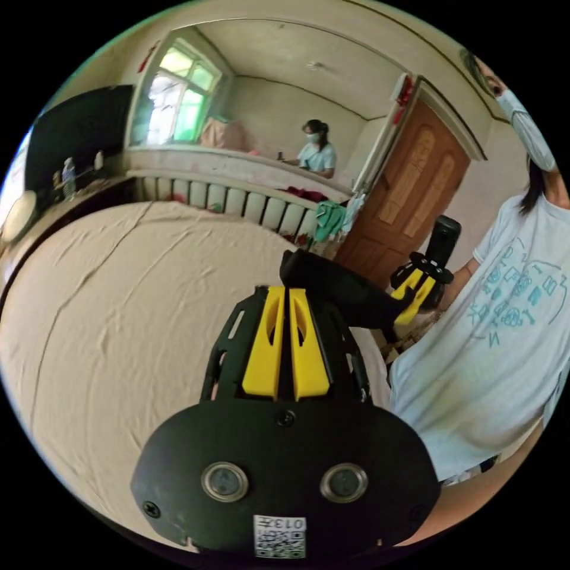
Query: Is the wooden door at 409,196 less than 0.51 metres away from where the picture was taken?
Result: No.
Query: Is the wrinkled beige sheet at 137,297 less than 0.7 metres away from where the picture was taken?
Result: Yes.
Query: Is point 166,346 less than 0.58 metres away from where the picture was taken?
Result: Yes.
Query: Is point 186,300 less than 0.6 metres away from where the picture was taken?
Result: Yes.
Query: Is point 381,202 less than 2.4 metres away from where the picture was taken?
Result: Yes.
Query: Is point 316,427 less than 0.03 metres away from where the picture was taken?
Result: No.
